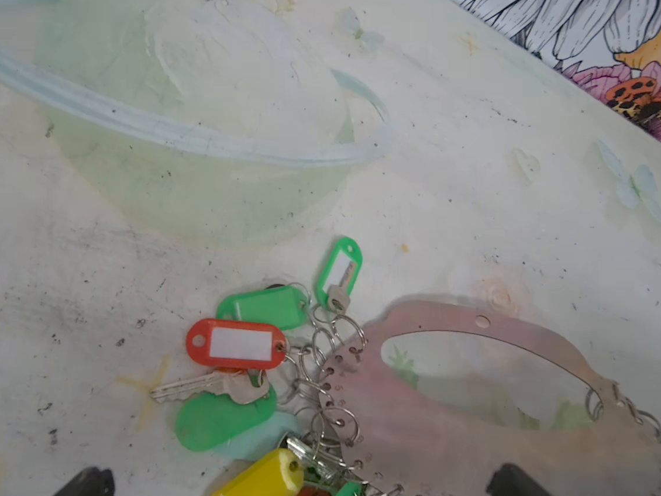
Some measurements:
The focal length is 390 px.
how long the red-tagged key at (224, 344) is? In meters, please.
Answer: 0.050 m
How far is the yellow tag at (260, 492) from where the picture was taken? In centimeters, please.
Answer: 16.9 cm
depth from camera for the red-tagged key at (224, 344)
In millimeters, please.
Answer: 194 mm
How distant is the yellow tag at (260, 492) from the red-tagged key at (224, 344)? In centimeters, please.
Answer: 6.4 cm
